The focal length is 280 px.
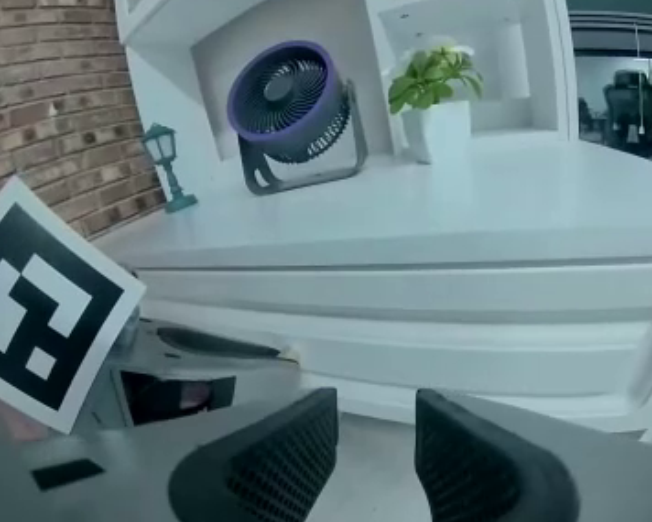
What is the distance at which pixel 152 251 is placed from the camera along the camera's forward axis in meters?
0.25

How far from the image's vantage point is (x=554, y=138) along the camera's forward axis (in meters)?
0.31

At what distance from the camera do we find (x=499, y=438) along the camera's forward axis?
6.0cm

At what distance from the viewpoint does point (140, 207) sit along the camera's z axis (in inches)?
33.59

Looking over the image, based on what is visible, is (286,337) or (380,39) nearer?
(286,337)

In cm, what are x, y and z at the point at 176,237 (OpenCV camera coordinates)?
(-15.1, -2.3, 27.0)

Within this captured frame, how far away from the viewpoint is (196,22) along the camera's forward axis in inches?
25.64

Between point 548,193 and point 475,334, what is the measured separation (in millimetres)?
97

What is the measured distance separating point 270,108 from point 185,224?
17.9cm

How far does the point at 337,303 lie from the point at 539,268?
0.358ft

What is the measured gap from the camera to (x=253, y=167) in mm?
395

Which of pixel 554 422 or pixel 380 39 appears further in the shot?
pixel 380 39

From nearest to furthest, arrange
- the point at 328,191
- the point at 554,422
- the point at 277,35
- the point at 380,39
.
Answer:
the point at 554,422
the point at 328,191
the point at 380,39
the point at 277,35

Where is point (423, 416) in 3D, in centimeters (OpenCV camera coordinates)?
(3.5, 5.9, 9.1)

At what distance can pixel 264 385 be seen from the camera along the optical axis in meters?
0.15

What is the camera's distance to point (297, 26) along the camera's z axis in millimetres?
665

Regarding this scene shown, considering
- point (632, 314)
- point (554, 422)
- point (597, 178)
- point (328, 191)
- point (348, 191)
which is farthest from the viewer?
point (328, 191)

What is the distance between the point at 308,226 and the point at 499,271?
11.9 cm

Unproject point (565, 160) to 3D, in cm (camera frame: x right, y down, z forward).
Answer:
(22.5, -9.9, 19.6)

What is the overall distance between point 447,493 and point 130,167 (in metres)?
1.08

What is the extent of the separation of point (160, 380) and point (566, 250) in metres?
0.19

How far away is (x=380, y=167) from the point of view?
0.37 m

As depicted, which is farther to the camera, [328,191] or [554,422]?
[328,191]
